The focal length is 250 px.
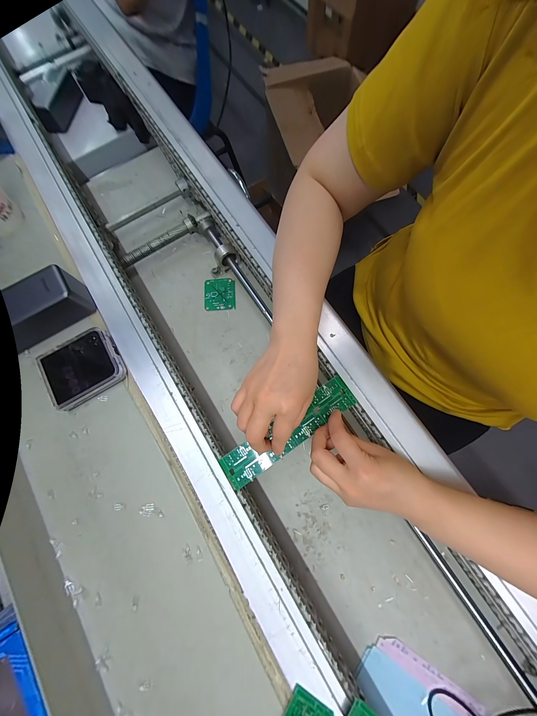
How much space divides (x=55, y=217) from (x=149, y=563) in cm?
50.1

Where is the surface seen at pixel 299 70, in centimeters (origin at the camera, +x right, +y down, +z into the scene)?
(12.4, -114.1, 97.2)

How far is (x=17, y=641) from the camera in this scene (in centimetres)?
21.7

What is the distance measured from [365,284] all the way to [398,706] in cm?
60.8

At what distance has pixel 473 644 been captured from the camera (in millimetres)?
330

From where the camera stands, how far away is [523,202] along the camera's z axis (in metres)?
0.170

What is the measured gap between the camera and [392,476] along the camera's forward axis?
237 mm

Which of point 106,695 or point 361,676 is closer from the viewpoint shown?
point 106,695

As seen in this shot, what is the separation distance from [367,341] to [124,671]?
1.718ft

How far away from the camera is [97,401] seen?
1.021ft

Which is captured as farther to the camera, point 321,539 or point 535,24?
point 321,539

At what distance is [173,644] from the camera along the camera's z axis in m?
0.254

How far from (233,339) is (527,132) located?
38.7 cm

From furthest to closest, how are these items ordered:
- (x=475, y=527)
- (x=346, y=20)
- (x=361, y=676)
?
(x=346, y=20) → (x=361, y=676) → (x=475, y=527)

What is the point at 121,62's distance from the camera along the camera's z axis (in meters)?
0.451

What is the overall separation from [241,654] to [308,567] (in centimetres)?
14.1

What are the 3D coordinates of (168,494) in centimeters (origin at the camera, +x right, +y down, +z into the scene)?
(-11.7, 16.0, 28.7)

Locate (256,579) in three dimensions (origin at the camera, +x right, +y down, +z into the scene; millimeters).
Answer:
(-13, 237, 262)

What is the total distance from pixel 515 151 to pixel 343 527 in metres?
0.449

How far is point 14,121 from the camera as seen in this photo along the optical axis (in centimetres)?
42.9

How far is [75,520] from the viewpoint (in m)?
0.281

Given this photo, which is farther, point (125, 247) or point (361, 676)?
point (125, 247)

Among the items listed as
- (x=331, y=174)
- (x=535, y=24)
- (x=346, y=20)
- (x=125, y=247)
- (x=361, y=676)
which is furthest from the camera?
(x=346, y=20)
